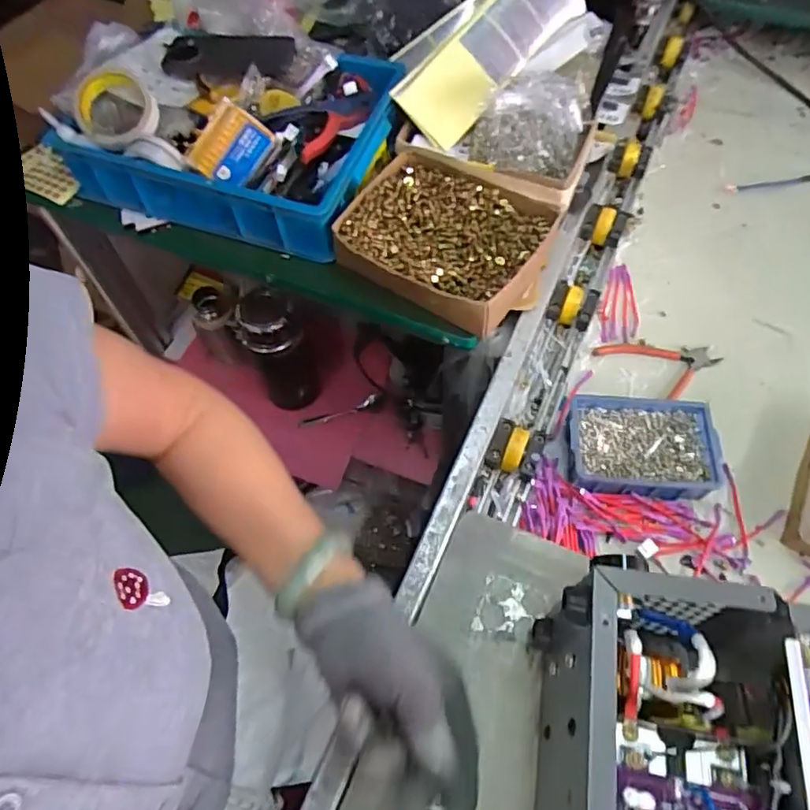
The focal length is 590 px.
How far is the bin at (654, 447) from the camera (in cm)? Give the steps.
Edges: (567, 444), (722, 456)
Actual size ~ 16.5 cm
Apparent size = sqrt((722 - 567)**2 + (456 - 444)**2) = 155 px
Distance from the camera = focal length * actual size / apparent size = 590 * 16.5 / 155 = 62.8 cm
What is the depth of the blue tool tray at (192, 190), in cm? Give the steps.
Edges: (45, 133), (341, 211)
Actual size ~ 38.8 cm
Apparent size = sqrt((341 - 45)**2 + (211 - 133)**2) = 306 px
Distance from the camera = focal length * actual size / apparent size = 590 * 38.8 / 306 = 74.8 cm
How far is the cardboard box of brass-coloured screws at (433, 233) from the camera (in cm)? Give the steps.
Edges: (358, 193), (537, 282)
Actual size ~ 22.9 cm
Apparent size = sqrt((537 - 358)**2 + (282 - 193)**2) = 200 px
Distance from the camera = focal length * actual size / apparent size = 590 * 22.9 / 200 = 67.6 cm
